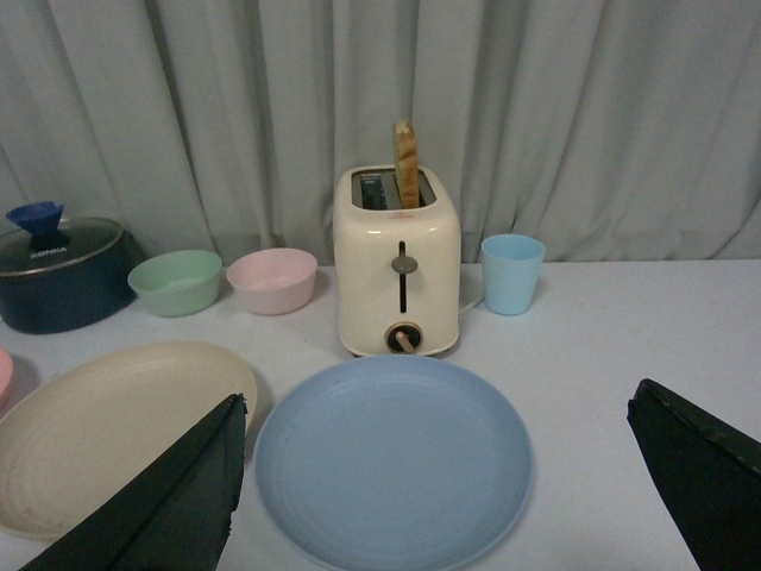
How much reach is still needed along the approach axis to get level with the blue plate at (392, 463)? Roughly is fine.

Looks like 20cm.

Along the tool's up/down axis, how far is the blue plate at (392, 463) from the gripper's pointing line? Roughly is fine.

Go 26cm down.

